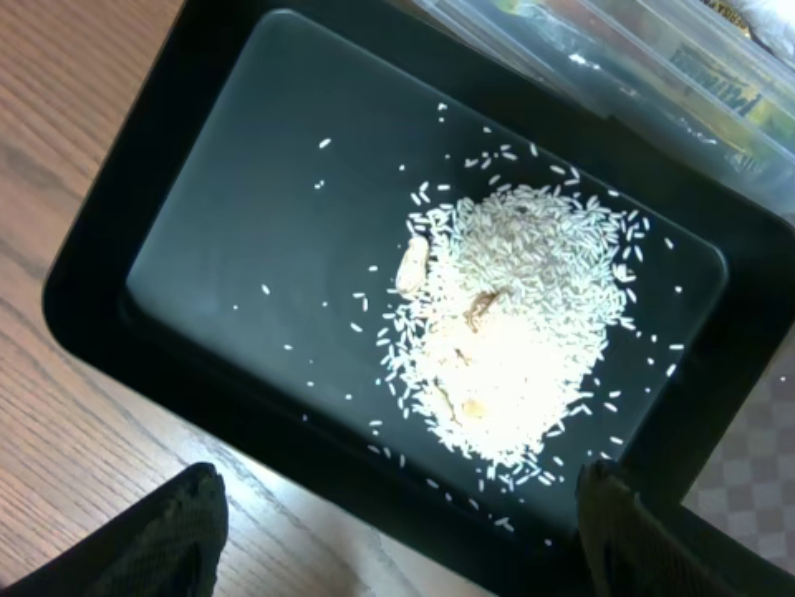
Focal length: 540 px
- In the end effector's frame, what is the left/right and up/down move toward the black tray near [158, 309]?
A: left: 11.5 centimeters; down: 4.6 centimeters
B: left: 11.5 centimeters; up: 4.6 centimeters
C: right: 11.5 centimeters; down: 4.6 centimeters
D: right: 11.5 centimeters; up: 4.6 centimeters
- A
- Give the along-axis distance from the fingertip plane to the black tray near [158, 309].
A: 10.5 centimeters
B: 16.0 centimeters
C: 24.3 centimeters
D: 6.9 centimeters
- B
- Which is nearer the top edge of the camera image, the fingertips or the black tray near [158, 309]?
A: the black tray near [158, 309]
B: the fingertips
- A
